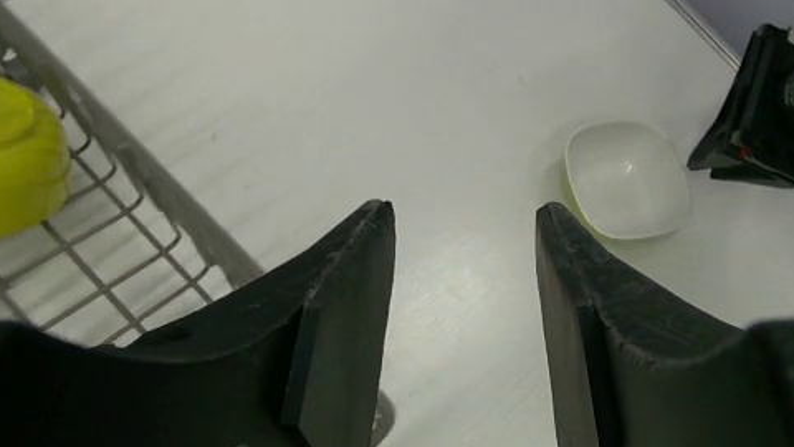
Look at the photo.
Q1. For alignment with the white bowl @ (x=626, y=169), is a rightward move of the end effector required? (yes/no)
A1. yes

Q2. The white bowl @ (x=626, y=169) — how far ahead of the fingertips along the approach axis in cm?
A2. 26.1 cm more.

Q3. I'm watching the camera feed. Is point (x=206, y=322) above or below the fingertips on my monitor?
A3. Point (x=206, y=322) appears below the fingertips in the image.

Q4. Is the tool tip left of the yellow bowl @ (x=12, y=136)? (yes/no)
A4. no

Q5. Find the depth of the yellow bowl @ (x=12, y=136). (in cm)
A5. 36.5 cm or so.

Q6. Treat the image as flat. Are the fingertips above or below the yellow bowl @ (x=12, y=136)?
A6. The fingertips appear below the yellow bowl @ (x=12, y=136) in the image.

